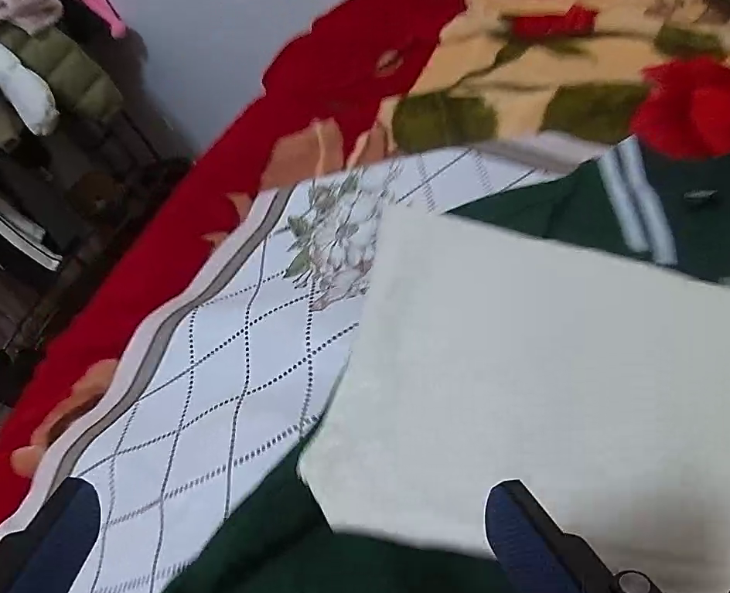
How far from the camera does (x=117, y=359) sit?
39.5 cm

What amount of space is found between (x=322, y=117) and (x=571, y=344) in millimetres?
425

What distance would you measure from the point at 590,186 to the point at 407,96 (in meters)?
0.284

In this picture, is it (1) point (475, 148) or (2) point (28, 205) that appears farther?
(2) point (28, 205)

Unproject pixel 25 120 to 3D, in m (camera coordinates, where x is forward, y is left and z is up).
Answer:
(0.888, 0.822, 0.476)

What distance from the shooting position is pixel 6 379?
1137 millimetres

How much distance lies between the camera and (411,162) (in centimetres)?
44.7

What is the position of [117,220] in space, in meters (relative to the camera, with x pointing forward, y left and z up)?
(1.544, 0.904, 0.301)

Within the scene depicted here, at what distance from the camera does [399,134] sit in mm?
492

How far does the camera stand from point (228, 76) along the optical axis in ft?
4.182

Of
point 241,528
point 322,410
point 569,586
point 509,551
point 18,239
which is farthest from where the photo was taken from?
point 18,239

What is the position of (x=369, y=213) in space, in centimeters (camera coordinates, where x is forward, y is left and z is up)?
(42.0, -0.5, 7.6)

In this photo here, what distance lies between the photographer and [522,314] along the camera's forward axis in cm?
30.3

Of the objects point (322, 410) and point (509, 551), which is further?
point (322, 410)

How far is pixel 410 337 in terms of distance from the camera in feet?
1.043

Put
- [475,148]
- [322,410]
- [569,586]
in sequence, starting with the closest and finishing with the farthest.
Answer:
[569,586] < [322,410] < [475,148]

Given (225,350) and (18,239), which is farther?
(18,239)

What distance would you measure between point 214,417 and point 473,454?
0.623ft

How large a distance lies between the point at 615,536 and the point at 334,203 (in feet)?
1.190

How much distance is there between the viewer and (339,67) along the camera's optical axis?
66.3 cm

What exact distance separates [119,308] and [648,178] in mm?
520

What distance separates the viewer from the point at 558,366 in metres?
0.269

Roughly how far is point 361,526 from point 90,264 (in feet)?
5.163
